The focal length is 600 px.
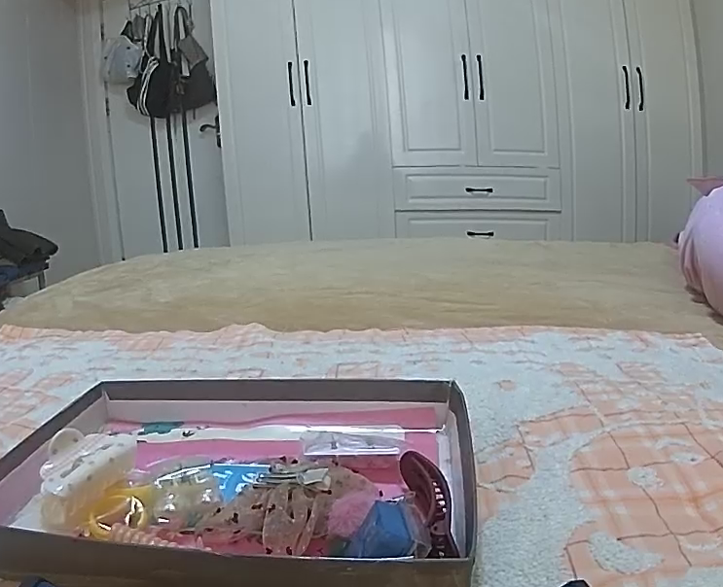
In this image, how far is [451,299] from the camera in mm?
960

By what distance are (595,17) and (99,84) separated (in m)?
2.769

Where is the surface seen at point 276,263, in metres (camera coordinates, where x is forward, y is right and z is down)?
(1.447, -0.203, -0.074)

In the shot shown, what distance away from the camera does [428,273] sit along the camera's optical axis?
1230mm

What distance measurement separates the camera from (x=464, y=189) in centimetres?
277.3

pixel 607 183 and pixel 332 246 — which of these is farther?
pixel 607 183

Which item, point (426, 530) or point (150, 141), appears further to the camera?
point (150, 141)

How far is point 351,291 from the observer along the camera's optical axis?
1033 mm

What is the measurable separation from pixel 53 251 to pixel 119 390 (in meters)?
2.218

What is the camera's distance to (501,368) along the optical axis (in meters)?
0.585

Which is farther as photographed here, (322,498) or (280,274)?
(280,274)

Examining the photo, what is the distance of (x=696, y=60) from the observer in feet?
8.345

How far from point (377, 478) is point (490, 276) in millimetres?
849

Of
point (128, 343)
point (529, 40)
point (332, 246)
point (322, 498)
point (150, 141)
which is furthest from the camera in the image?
point (150, 141)

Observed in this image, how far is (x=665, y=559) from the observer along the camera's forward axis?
0.272m

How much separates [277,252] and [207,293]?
590 mm

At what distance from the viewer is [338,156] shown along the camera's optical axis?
2.779m

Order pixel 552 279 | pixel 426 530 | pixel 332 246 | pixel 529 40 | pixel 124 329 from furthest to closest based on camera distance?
pixel 529 40 > pixel 332 246 > pixel 552 279 > pixel 124 329 > pixel 426 530

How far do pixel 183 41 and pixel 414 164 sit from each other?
5.131ft

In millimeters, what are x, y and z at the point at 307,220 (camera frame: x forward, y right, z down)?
(2838, -249, -354)

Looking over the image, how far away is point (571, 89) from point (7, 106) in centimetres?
270.5

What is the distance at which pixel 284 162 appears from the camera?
2794 millimetres

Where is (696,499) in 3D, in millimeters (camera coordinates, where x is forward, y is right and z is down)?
(331, 224, 121)
